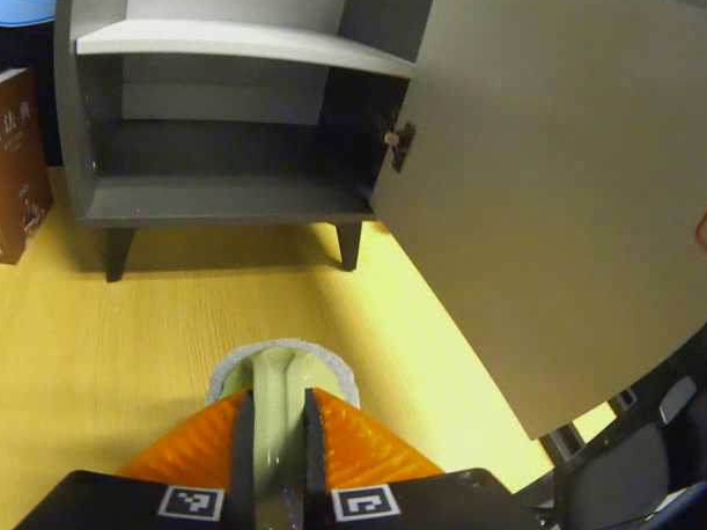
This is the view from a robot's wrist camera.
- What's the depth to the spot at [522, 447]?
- 38.9 centimeters.
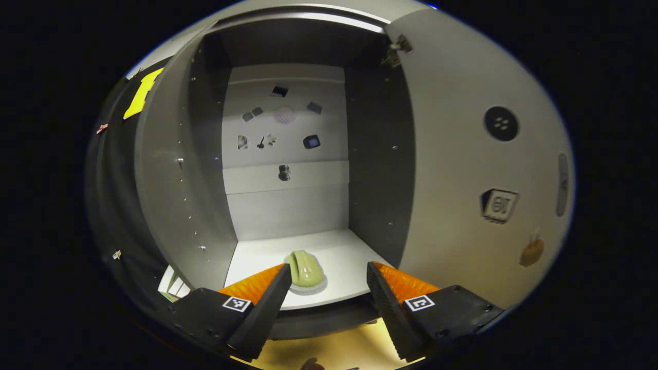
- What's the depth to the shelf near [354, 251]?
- 38.3 centimeters.
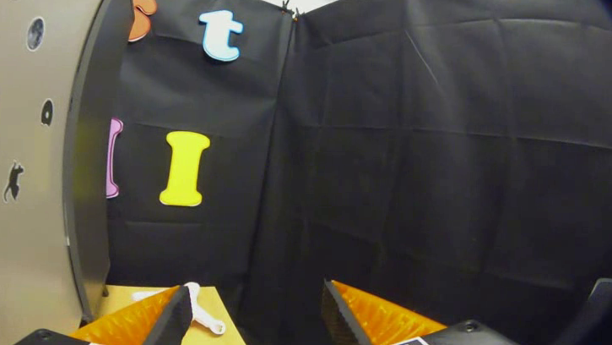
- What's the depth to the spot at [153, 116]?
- 72.6 centimeters.
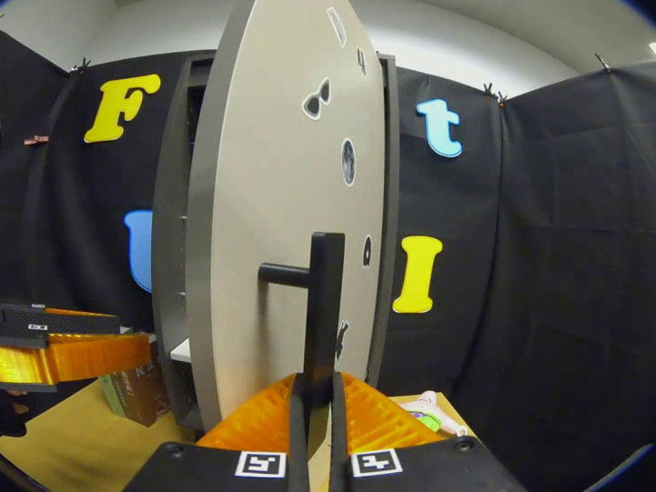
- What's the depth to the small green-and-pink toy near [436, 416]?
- 52.8 centimeters.
